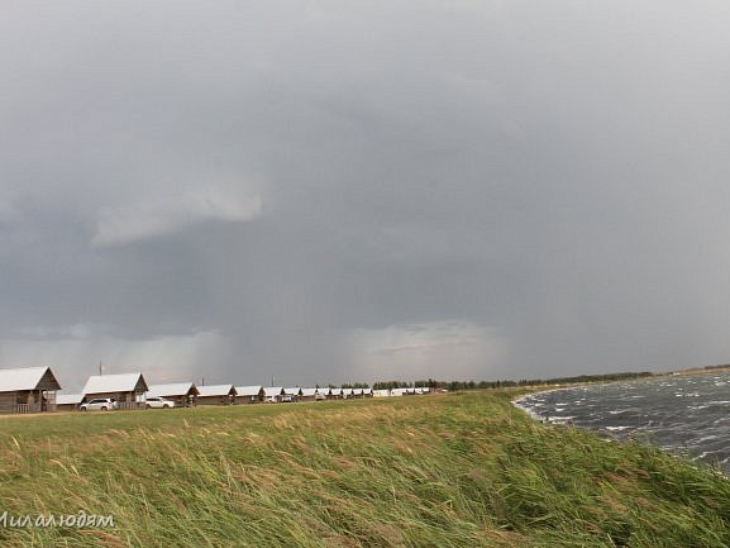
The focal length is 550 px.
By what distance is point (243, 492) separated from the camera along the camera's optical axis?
7224 mm

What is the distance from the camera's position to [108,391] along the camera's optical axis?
249ft

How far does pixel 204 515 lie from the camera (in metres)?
6.42

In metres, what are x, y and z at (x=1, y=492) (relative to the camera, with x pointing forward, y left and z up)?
(8.29, 5.37, -3.25)

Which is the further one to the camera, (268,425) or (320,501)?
(268,425)

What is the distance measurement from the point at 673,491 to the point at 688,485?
0.76 ft

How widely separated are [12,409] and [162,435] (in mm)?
61625

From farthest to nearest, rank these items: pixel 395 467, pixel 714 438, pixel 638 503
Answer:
pixel 714 438, pixel 395 467, pixel 638 503

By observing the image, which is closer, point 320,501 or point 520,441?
point 320,501

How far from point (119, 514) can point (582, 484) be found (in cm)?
592

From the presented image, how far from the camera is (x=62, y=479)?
8.63 metres

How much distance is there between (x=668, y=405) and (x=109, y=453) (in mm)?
40836

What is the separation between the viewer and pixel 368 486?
7.28 meters

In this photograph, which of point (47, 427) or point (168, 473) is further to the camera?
point (47, 427)

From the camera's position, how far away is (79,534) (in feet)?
21.5

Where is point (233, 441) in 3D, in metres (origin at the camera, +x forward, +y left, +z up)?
(11.25, 2.67, -3.40)

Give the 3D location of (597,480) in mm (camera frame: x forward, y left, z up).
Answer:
(7713, -3316, -2939)

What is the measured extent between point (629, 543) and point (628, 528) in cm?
35

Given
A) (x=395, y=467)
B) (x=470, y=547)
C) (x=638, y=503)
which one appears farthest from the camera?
(x=395, y=467)

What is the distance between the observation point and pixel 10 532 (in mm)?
6943

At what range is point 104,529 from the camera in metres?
6.36

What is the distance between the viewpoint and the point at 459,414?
16809 millimetres

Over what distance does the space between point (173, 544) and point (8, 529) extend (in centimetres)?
286
